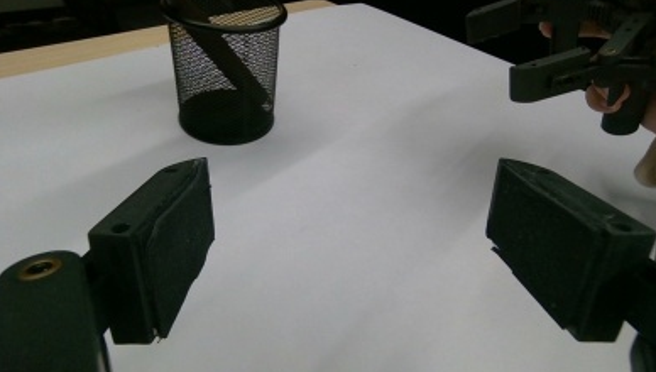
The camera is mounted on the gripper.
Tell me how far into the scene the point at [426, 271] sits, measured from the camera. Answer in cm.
Around 24.2 centimeters
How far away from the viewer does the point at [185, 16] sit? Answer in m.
Around 0.242 meters
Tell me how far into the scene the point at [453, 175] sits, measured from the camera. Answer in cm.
Around 32.3 centimeters
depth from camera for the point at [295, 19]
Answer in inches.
Around 21.3 inches
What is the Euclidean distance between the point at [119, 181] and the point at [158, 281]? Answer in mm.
Around 217 millimeters
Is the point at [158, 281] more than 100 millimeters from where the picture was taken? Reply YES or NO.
NO
